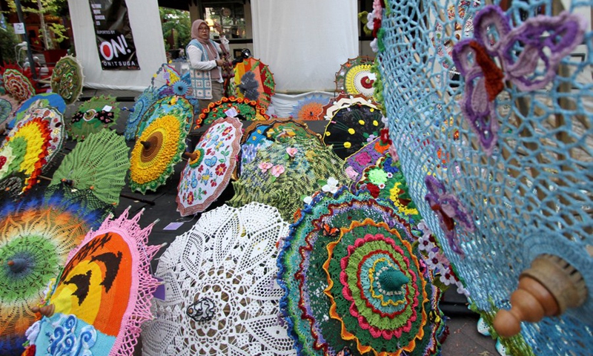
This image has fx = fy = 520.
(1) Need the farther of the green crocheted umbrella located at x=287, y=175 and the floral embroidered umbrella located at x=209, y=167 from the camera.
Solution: The floral embroidered umbrella
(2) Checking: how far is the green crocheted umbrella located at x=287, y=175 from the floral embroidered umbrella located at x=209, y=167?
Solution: About 81 centimeters
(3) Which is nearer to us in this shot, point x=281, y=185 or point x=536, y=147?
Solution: Point x=536, y=147
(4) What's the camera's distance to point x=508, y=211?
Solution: About 160 centimeters
